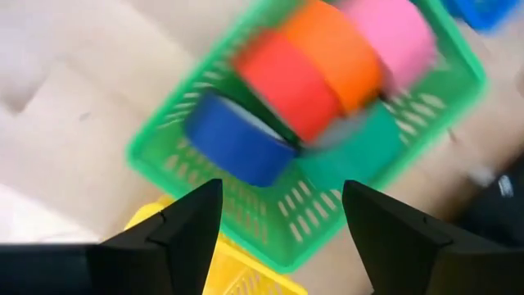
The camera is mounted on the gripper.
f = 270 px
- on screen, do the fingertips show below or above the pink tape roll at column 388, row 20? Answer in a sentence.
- The fingertips appear below the pink tape roll at column 388, row 20 in the frame.
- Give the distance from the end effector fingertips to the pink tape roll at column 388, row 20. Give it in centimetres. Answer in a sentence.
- Distance from the claw tips to the pink tape roll at column 388, row 20 is estimated at 9.5 cm.
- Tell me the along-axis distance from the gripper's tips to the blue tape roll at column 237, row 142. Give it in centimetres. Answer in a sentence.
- Counting only the direction the gripper points, the blue tape roll at column 237, row 142 is ahead of the jaw tips by 3.4 cm.
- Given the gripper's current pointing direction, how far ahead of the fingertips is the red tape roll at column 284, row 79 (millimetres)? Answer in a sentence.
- Depth-wise, along the approach, the red tape roll at column 284, row 79 lies in front of the fingers by 36 mm.
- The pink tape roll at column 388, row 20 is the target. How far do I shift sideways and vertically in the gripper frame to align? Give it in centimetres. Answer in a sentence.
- The in-plane displacement from the gripper axis to the pink tape roll at column 388, row 20 amounts to 5.0 cm to the right and 6.8 cm up.
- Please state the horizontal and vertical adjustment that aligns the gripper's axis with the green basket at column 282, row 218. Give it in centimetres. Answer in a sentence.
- To line the gripper up with the green basket at column 282, row 218 in its own frame, it should move 0.4 cm to the right and 5.1 cm down.
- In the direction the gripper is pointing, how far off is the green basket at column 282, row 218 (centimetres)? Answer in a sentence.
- The green basket at column 282, row 218 lies ahead of the gripper tips, along the gripper axis, by 5.4 cm.
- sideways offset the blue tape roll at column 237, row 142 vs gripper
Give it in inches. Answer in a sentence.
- For the fingers to line up with the blue tape roll at column 237, row 142, the hand should shift 0.9 in to the left.
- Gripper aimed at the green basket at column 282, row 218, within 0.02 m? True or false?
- false
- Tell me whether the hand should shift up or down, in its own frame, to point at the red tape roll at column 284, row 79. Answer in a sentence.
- To aim directly at the red tape roll at column 284, row 79, the end effector must shift, in its own frame, up.
